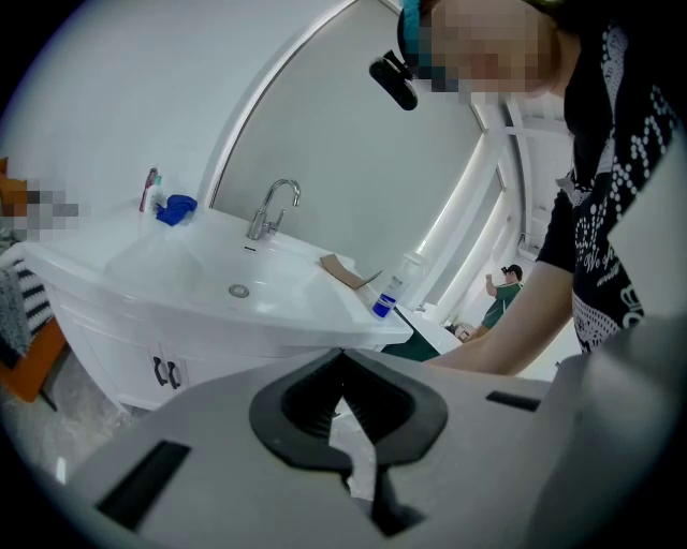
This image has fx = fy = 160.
### From the camera, how far is the tap @ (257, 224)? Round it.
Seen from the camera, the tap @ (257, 224) lies at a depth of 22 inches.

### Work out how far the surface at (395, 144) is from the camera's viewpoint. Round it.
The scene depth at the surface at (395, 144) is 33 inches.

### What's the depth to the surface at (467, 307)? Round it.
The surface at (467, 307) is at a depth of 103 inches.

